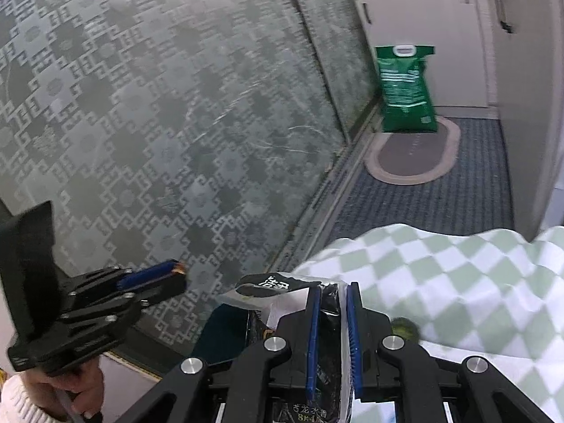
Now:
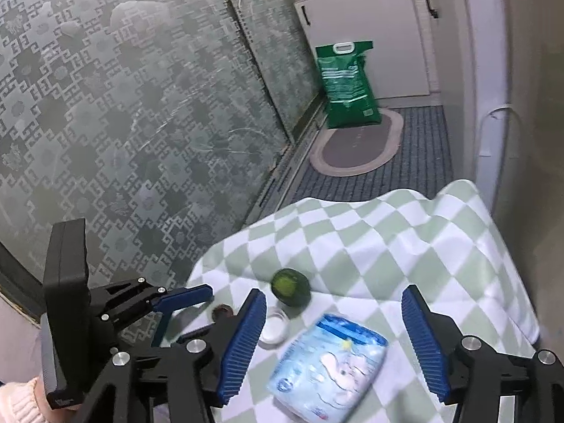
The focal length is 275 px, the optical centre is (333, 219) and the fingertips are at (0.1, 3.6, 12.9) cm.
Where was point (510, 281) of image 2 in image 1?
out of view
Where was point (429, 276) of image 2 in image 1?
[538, 332]
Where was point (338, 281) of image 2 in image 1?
[451, 331]
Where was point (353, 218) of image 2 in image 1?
[458, 258]
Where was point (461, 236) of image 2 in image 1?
out of view
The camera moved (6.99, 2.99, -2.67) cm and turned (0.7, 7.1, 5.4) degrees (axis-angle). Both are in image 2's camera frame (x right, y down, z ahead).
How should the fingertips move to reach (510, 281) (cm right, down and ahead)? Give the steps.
Match in image 1: out of view, so can't triangulate
Depth ≈ 18.2 cm
Right of the camera ≈ 14.2 cm
Down from the camera ≈ 5.0 cm
Offset = (right, down, depth) − fingertips = (14.2, 5.0, 18.2) − (0.1, 3.6, 12.9) = (14.1, 1.4, 5.3) cm
Between the fingers? no
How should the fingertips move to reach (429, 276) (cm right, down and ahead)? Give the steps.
Match in image 1: (538, 332)
Lens distortion: too large to triangulate
Depth ≈ 19.1 cm
Right of the camera ≈ 7.1 cm
Down from the camera ≈ 4.2 cm
Offset = (right, down, depth) − fingertips = (7.1, 4.2, 19.1) − (0.1, 3.6, 12.9) = (7.0, 0.6, 6.2) cm
Between the fingers? no
